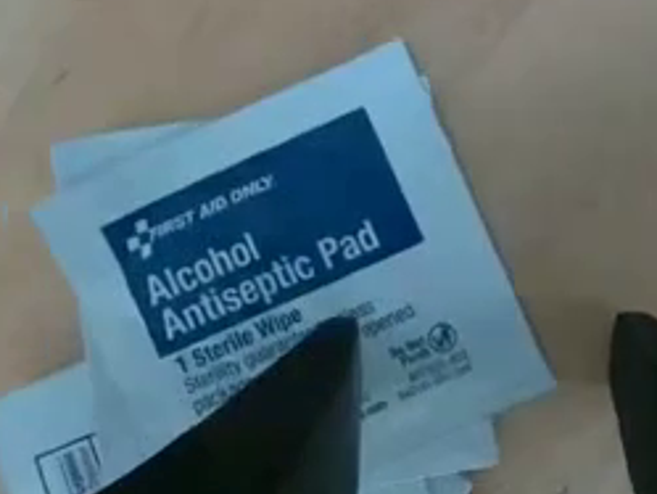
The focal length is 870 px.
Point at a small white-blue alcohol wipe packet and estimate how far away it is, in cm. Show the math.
Location: (286, 220)
Opposite edges: (96, 378), (475, 212)
Size in pixels = sqrt((475 - 96)**2 + (378 - 212)**2) = 414 px
Physical size ~ 5.1 cm
Depth = focal length * physical size / size in pixels = 870 * 5.1 / 414 = 10.7 cm
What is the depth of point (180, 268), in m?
0.107
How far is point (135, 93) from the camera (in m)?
0.110
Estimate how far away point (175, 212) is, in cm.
10.7
